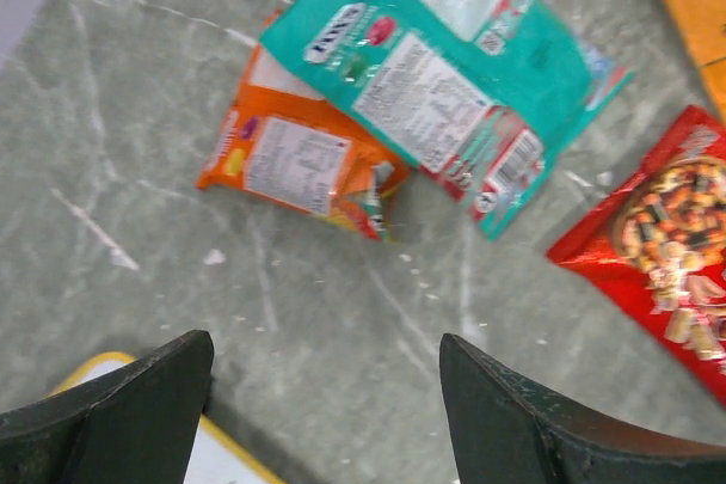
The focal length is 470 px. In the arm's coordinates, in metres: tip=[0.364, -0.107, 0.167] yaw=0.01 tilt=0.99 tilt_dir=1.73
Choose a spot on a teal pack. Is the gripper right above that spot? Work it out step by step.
Teal pack: pixel (478, 89)
Going straight down, the gripper lands at: (403, 343)
Error right in the image ≈ 0.048 m
Error up in the image ≈ 0.139 m
Image right, in the arm's axes = (cos(yaw), sin(yaw)) = (cos(0.01), sin(0.01)) = (1.000, 0.010)
Image up, in the arm's axes = (-sin(yaw), cos(yaw)) = (-0.010, 1.000)
Move = error right · image right + error up · image up = 0.048 · (1.000, 0.010) + 0.139 · (-0.010, 1.000) = (0.047, 0.139) m
Target = tip + move = (0.364, -0.107) + (0.047, 0.139) = (0.411, 0.032) m
Distance to move = √(0.047² + 0.139²) = 0.147 m
Lined up (within 0.02 m)? 0.147 ≥ 0.02, so no
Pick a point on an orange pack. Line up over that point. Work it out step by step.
Orange pack: pixel (289, 149)
Going straight down, the gripper lands at: (403, 343)
Error right in the image ≈ -0.062 m
Error up in the image ≈ 0.117 m
Image right, in the arm's axes = (cos(yaw), sin(yaw)) = (cos(0.01), sin(0.01)) = (1.000, 0.010)
Image up, in the arm's axes = (-sin(yaw), cos(yaw)) = (-0.010, 1.000)
Move = error right · image right + error up · image up = -0.062 · (1.000, 0.010) + 0.117 · (-0.010, 1.000) = (-0.063, 0.116) m
Target = tip + move = (0.364, -0.107) + (-0.063, 0.116) = (0.301, 0.009) m
Distance to move = √((-0.063)² + 0.116²) = 0.132 m
Lined up before the move (within 0.02 m)? 0.132 ≥ 0.02, so no
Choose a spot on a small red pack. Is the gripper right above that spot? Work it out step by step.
Small red pack: pixel (650, 245)
Going straight down, the gripper lands at: (403, 343)
Error right in the image ≈ 0.135 m
Error up in the image ≈ 0.052 m
Image right, in the arm's axes = (cos(yaw), sin(yaw)) = (cos(0.01), sin(0.01)) = (1.000, 0.010)
Image up, in the arm's axes = (-sin(yaw), cos(yaw)) = (-0.010, 1.000)
Move = error right · image right + error up · image up = 0.135 · (1.000, 0.010) + 0.052 · (-0.010, 1.000) = (0.134, 0.053) m
Target = tip + move = (0.364, -0.107) + (0.134, 0.053) = (0.498, -0.054) m
Distance to move = √(0.134² + 0.053²) = 0.144 m
Lined up (within 0.02 m)? 0.144 ≥ 0.02, so no
